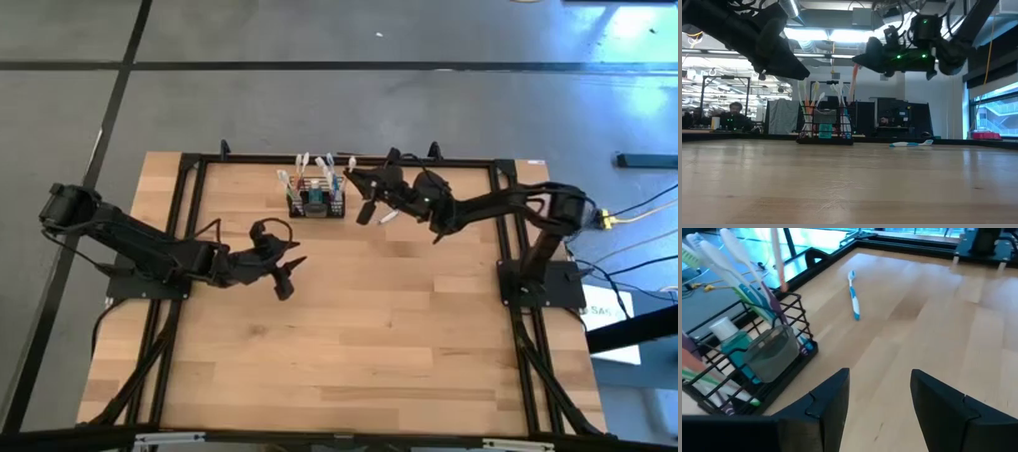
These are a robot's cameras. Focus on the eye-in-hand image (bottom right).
Q: With 3 in more along my pointing direction, would I still be short of the teal bottle near (736, 343)?
A: Yes
Q: How big is the sideways gap from the hand to the teal bottle near (736, 343), and which way, in inches?
A: About 6.3 in left.
Q: Hey, is the blue-and-white toothbrush near (856, 304) within 8 in of your fingertips right now?
A: No
